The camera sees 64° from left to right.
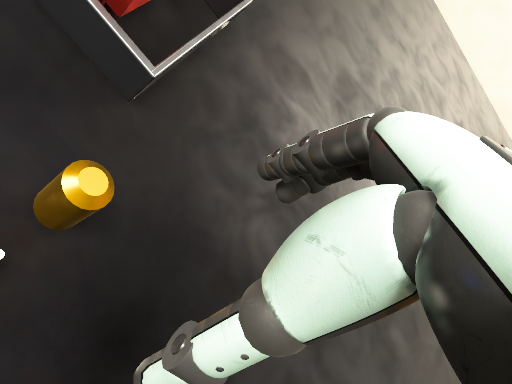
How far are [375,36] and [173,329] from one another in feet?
1.908

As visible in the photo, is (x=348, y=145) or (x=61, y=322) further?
(x=61, y=322)

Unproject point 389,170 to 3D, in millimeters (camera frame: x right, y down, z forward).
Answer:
(30, -5, 92)

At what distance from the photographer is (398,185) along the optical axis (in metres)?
0.082

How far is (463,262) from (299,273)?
3.2 cm

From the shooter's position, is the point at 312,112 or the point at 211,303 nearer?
the point at 211,303

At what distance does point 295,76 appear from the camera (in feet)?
1.548

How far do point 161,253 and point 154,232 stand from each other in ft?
0.051

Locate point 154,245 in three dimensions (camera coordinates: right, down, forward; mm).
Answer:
(-71, 38, 287)

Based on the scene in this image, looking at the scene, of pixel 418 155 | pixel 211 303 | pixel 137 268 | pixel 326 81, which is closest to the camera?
pixel 418 155

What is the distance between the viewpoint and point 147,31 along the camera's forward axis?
33.8 centimetres

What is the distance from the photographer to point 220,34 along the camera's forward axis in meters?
0.401

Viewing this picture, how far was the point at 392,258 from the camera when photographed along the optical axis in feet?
0.243

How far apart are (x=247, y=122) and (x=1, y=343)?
0.861 feet

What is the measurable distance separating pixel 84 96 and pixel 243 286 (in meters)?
0.186

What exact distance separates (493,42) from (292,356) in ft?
16.105

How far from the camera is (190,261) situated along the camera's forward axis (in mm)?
303

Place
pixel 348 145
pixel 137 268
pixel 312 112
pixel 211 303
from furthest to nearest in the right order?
1. pixel 312 112
2. pixel 211 303
3. pixel 137 268
4. pixel 348 145

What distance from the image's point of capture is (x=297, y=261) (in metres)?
0.084

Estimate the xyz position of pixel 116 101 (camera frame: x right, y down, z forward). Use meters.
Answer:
(-0.102, -0.066, 0.299)

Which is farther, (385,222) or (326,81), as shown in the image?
(326,81)

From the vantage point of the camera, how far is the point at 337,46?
1.857 ft

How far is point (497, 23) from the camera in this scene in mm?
4128
